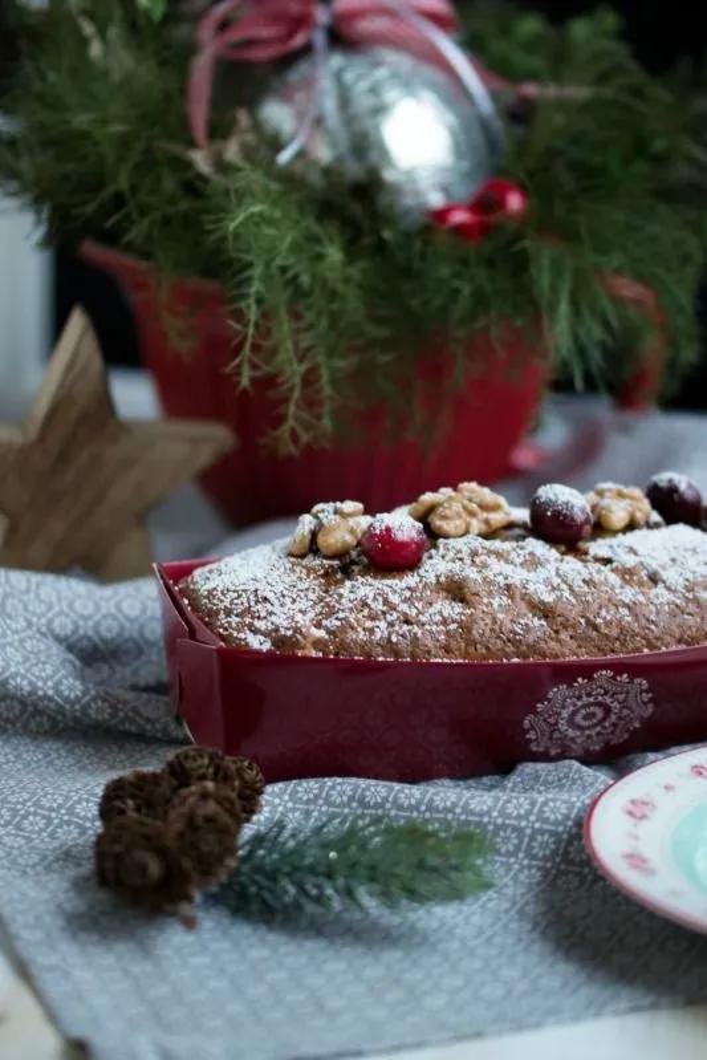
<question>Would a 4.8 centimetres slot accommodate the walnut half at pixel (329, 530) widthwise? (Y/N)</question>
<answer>Y</answer>
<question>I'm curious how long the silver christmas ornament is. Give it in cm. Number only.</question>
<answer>10.6</answer>
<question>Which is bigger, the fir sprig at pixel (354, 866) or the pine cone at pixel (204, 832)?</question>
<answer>fir sprig</answer>
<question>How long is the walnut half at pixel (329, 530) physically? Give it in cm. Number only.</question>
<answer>3.0</answer>
